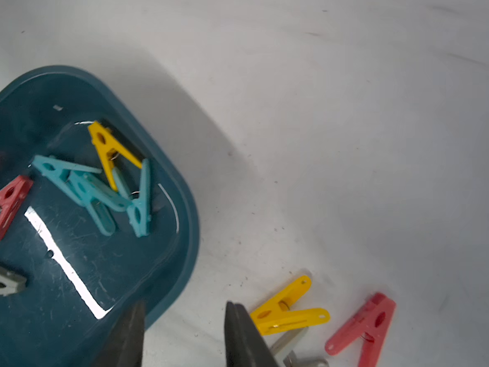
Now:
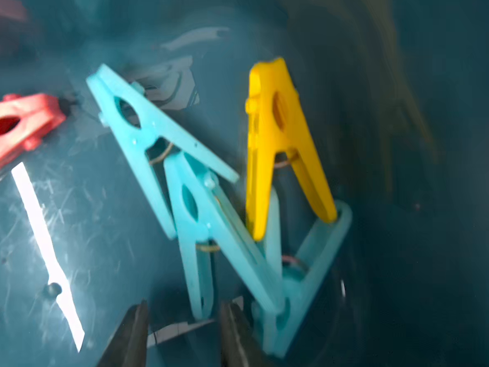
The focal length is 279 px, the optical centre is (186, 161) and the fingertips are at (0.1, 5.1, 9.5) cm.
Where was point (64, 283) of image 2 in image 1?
[54, 248]
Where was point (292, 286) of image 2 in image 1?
[136, 201]
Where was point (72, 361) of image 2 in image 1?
[67, 284]
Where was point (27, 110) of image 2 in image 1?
[16, 183]
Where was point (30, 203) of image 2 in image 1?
[31, 220]
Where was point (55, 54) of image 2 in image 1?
[21, 160]
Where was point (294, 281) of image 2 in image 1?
[136, 199]
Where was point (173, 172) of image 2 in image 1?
[72, 179]
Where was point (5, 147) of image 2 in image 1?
[12, 199]
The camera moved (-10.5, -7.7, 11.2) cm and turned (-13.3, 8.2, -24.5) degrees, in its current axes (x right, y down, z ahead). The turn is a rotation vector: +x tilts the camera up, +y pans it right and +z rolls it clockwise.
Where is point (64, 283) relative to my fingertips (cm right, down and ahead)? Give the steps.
Same point in image 1: (54, 248)
Lens distortion: small
With the camera's turn undone = (54, 248) rotated by (13.3, -8.2, 24.5) degrees = (-7, 113)
Shift in y = 113 - 283 = -170 px
Pixels from centre = 113 - 161 = -48 px
Depth = (focal length * move down - pixels from centre * move ahead) / shift = (279 * (-7.7) - (-48) * 11.2) / (-170) = (-2148.3 - (-537.6)) / (-170) = -1610.7 / (-170) = 9.5 cm
Right of the camera ~ -4.2 cm
Down from the camera ~ 3.9 cm
From the fingertips = (right, down, depth) - fingertips = (-4.2, 3.9, 9.5) - (0.1, 5.1, 9.5) = (-4.3, -1.2, 0.0) cm
Would the fingertips close on that exact spot? maybe
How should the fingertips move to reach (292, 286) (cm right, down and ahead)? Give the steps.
Same point in image 1: (136, 201)
Lens distortion: small
With the camera's turn undone = (136, 201) rotated by (13.3, -8.2, 24.5) degrees = (95, 104)
Shift in x = 95 - 292 = -197 px
Pixels from centre = 95 - 186 = -91 px
Depth = (focal length * move right - pixels from centre * move ahead) / shift = (279 * (-10.5) - (-91) * 11.2) / (-197) = (-2929.5 - (-1019.2)) / (-197) = -1910.3 / (-197) = 9.7 cm
Right of the camera ~ 3.7 cm
Down from the camera ~ 4.1 cm
From the fingertips = (right, down, depth) - fingertips = (3.7, 4.1, 9.7) - (0.1, 5.1, 9.5) = (3.6, -1.0, 0.2) cm
Would the fingertips close on that exact spot? maybe
